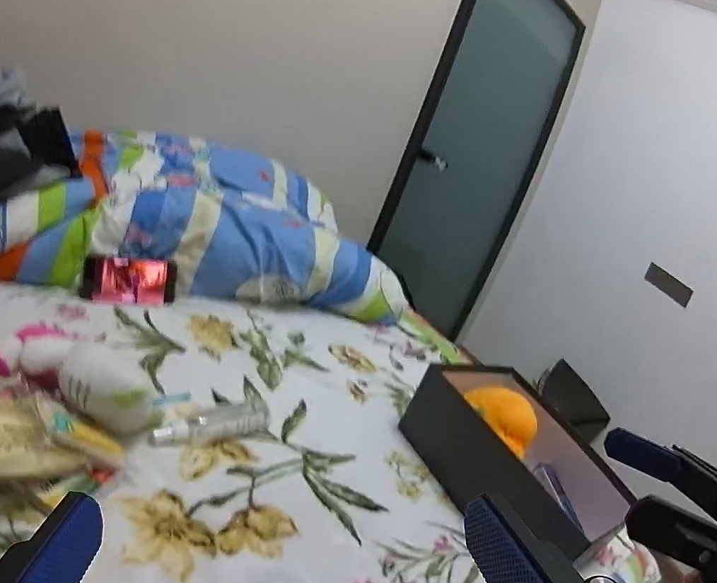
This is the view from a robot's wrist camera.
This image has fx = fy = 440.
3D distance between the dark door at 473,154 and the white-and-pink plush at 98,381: 1.880 metres.
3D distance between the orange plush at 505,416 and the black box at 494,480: 0.108 metres.
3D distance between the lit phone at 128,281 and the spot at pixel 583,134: 2.256 metres.
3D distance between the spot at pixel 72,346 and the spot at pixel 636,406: 2.117 metres.
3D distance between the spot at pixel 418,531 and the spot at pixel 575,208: 2.059 metres.
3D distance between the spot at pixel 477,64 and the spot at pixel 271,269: 1.479 metres.
